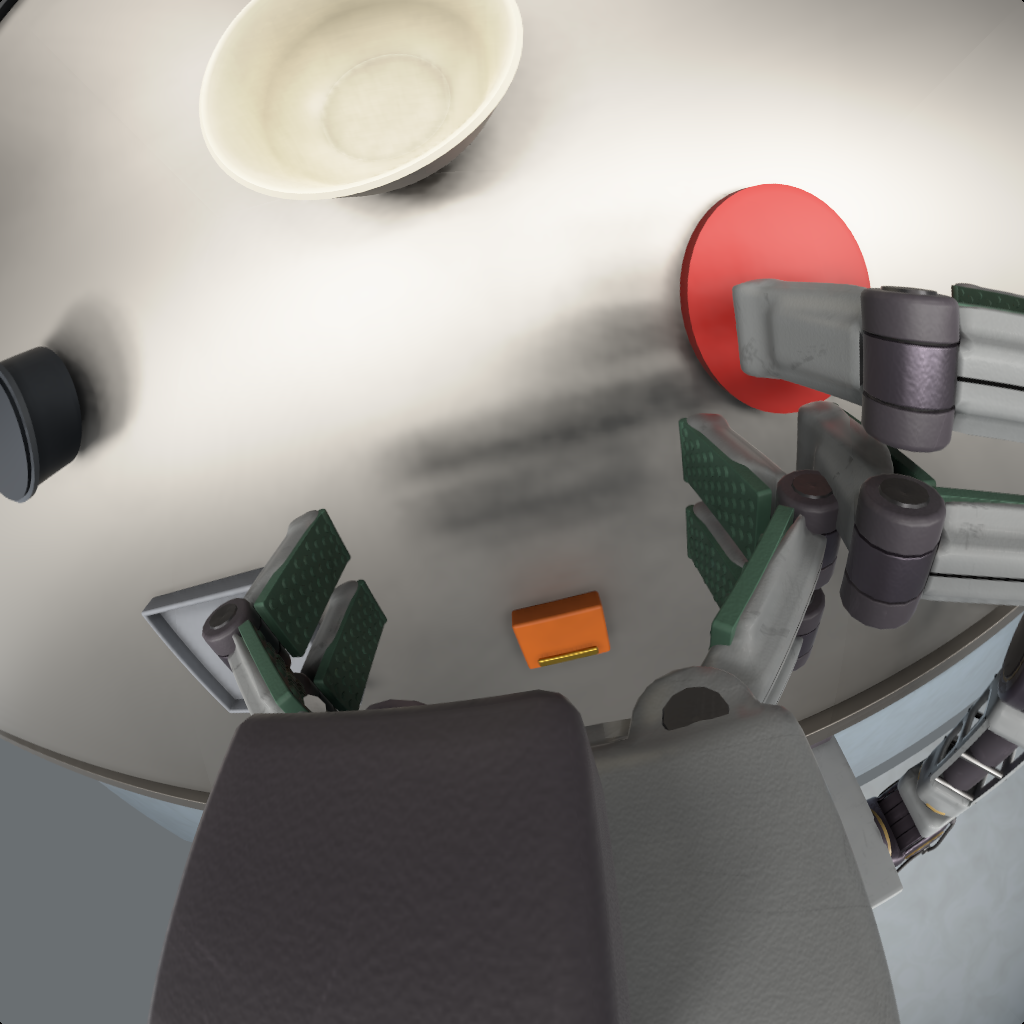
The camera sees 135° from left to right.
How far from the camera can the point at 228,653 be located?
0.086 meters

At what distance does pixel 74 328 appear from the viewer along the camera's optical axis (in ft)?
0.441

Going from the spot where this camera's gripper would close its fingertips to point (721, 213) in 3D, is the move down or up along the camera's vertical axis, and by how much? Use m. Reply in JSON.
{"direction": "up", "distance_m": 0.122}

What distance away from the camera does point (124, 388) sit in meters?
0.156

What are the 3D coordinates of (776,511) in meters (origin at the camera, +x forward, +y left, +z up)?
(0.072, -0.050, 0.000)

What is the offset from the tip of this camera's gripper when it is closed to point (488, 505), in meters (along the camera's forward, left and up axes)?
(0.063, 0.011, 0.010)

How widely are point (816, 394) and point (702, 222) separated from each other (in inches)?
3.73

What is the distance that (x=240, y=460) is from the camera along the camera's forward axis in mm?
182

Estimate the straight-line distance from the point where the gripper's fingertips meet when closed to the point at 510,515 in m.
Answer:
0.066

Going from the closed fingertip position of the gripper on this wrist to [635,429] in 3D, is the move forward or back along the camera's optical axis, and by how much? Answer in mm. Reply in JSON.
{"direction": "forward", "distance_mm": 46}

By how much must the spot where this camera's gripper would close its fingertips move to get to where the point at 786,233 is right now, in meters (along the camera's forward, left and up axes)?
(-0.008, -0.112, 0.121)

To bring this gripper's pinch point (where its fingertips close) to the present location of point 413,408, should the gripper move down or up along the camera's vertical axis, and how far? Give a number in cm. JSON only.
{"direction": "up", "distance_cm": 5.0}

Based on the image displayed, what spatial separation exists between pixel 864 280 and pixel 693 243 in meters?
0.093

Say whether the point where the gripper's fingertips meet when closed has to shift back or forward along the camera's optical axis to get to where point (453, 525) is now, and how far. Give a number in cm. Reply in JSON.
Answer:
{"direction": "forward", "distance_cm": 6.8}

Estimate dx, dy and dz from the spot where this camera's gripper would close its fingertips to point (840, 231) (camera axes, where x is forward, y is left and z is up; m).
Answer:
(-0.012, -0.144, 0.130)

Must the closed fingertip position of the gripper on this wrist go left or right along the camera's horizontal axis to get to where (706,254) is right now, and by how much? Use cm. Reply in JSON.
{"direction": "right", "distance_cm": 7.4}

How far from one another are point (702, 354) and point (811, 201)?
91 mm

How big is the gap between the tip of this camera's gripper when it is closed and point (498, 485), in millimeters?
61

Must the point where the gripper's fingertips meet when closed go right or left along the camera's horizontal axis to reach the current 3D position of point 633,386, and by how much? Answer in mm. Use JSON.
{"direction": "right", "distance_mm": 50}

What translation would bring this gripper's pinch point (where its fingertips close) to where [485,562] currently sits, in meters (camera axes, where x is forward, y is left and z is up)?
(0.079, 0.014, -0.018)
